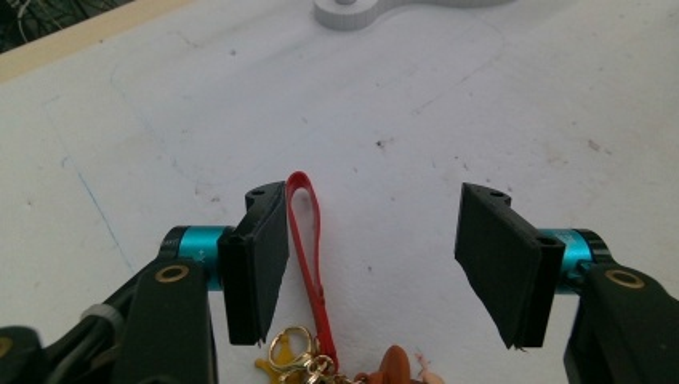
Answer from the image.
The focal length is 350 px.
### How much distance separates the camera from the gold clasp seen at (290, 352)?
17.3 centimetres

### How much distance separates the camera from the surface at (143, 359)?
5.0 centimetres

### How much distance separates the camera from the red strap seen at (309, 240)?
20.4 centimetres

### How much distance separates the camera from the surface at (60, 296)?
19.0 centimetres

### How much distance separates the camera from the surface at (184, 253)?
7.8 centimetres

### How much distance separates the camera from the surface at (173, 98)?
26.7 centimetres

